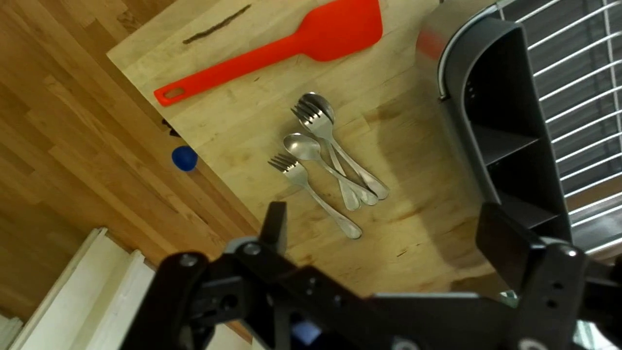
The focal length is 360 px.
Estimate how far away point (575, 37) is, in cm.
34.4
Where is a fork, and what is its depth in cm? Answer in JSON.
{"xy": [285, 164], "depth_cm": 46.1}
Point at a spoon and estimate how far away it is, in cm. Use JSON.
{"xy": [301, 145], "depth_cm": 43.6}
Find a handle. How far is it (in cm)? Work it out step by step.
Position in the image: (279, 50)
Opposite edges: (157, 99), (298, 42)
Apparent span = sqrt((298 - 157)^2 + (99 - 42)^2) = 152 px
True span ≈ 17.1 cm
Distance = focal length * true span / apparent span = 360 * 17.1 / 152 = 40.5 cm
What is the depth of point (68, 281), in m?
1.43
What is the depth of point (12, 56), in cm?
124.2
